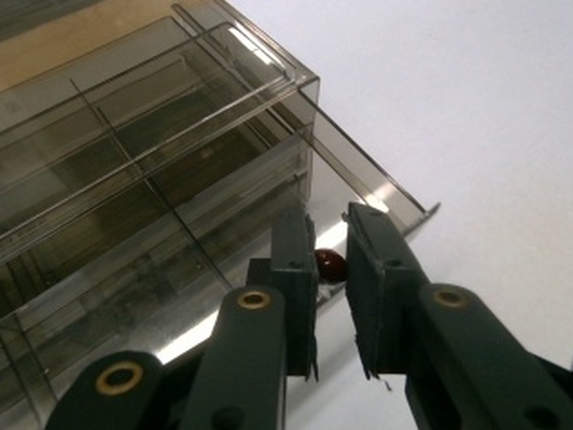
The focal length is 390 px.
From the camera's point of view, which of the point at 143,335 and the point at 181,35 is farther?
the point at 181,35

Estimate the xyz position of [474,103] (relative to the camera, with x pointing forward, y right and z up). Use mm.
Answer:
(300, 144, 85)

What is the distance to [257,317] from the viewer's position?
0.223 feet

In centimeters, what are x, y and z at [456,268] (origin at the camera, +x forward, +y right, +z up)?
(23.7, 10.3, -3.2)

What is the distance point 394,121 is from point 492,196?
86 millimetres

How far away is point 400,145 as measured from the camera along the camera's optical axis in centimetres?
28.1

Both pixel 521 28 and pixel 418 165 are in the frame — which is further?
pixel 521 28

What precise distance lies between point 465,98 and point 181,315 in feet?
0.85

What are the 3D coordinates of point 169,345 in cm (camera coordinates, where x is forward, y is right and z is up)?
(21.5, -6.5, -7.2)

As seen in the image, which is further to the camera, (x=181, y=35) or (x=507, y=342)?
(x=181, y=35)

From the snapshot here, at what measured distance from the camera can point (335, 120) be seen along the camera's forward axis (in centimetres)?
29.2

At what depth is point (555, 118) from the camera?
0.963 ft

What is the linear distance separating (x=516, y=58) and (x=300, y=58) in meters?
0.18

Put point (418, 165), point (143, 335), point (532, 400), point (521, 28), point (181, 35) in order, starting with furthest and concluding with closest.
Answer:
1. point (521, 28)
2. point (418, 165)
3. point (181, 35)
4. point (143, 335)
5. point (532, 400)

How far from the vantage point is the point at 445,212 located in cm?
25.5

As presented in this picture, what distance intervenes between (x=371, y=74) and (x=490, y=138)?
0.338 feet

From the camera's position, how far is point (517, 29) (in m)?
0.34

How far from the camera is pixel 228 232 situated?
0.23 m

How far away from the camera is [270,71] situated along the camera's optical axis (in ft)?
0.57

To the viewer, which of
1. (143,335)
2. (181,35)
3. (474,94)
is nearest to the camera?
(143,335)

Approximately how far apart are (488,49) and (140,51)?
0.28 meters

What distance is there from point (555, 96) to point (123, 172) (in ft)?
1.06

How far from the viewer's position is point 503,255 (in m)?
0.24
